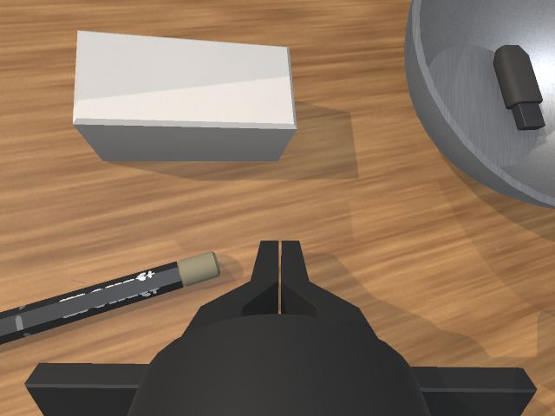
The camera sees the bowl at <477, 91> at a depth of 166 millimetres.
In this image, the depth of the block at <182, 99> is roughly 102 millimetres.
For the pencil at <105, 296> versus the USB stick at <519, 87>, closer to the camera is the pencil.
